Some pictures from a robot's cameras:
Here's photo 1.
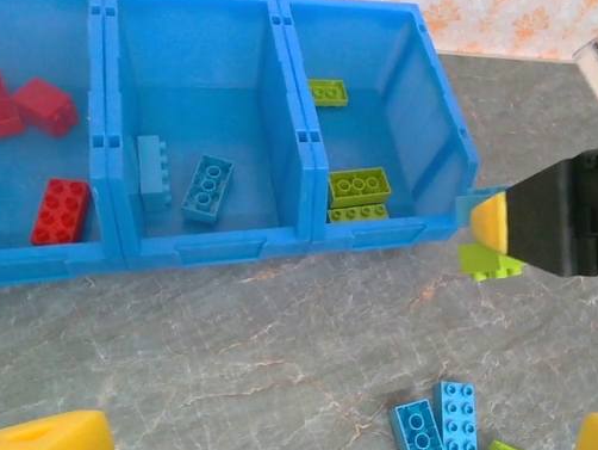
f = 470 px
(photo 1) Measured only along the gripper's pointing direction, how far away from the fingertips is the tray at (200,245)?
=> 28.1 cm
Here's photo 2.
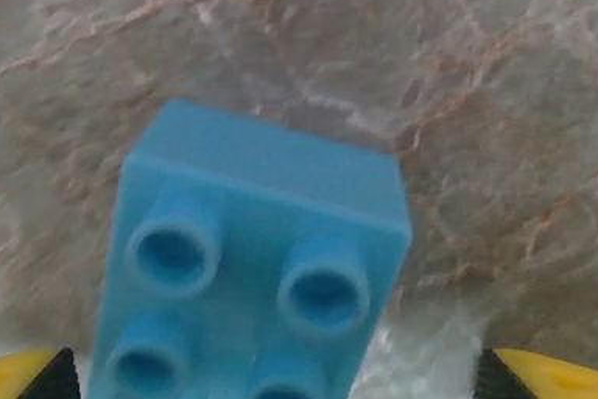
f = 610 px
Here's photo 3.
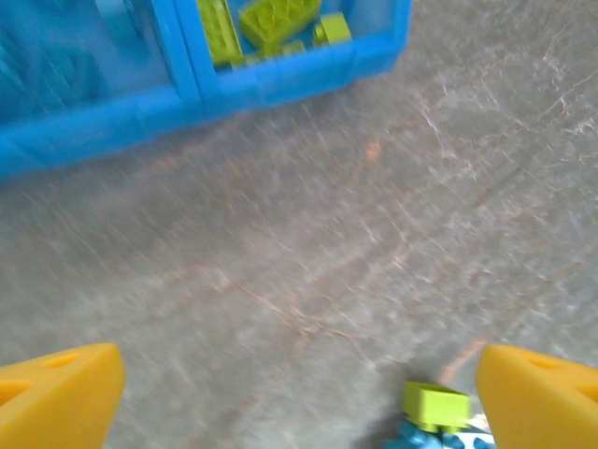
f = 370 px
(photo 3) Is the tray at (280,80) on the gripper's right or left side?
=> left
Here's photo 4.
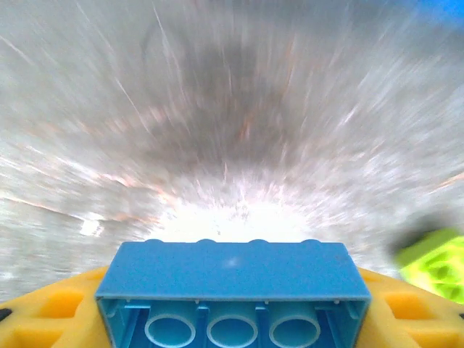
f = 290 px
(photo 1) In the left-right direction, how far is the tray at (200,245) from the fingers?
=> 11.8 cm left
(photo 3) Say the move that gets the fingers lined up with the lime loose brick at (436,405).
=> 8.7 cm right, 13.0 cm down
